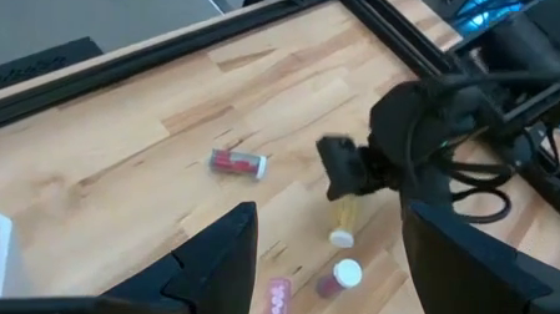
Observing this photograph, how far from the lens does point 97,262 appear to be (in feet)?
1.27

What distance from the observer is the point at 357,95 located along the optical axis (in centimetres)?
61.2

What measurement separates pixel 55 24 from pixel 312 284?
1.52m

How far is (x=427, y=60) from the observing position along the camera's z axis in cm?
69.7

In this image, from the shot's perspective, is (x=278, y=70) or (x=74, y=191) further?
(x=278, y=70)

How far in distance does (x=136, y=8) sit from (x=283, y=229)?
1522 millimetres

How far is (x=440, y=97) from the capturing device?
0.29m

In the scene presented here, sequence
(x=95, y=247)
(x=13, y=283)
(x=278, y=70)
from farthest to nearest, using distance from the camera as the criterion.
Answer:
(x=278, y=70)
(x=95, y=247)
(x=13, y=283)

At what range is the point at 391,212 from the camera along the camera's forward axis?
0.52 meters

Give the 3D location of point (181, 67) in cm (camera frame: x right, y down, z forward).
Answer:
(-13.0, -11.8, 53.6)

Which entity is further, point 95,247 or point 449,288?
point 95,247

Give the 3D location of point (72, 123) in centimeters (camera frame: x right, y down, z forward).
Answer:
(-22.8, -3.7, 45.0)

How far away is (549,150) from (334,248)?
45.8 cm

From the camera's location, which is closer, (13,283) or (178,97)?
(13,283)

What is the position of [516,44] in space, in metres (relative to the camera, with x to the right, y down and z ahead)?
(0.186, -0.088, 0.307)

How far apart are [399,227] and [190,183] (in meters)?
0.27

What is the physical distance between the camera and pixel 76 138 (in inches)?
17.45

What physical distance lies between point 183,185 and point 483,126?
1.010ft

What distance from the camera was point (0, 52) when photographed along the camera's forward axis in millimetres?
1385

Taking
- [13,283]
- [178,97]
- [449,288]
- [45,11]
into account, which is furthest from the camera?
[45,11]

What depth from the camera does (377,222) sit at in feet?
1.66

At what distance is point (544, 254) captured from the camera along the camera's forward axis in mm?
563

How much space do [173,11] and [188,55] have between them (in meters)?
1.31
